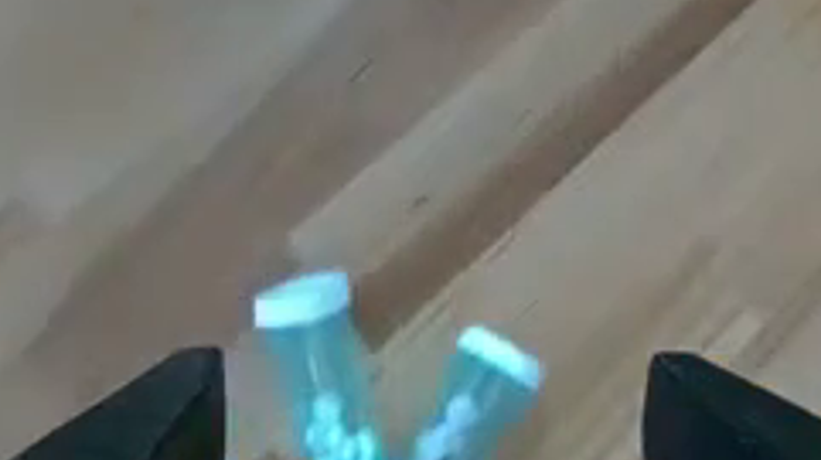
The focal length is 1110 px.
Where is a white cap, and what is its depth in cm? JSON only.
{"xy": [304, 301], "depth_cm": 32.5}
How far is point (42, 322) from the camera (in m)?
0.301
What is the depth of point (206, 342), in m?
0.316
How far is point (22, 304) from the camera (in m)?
0.299
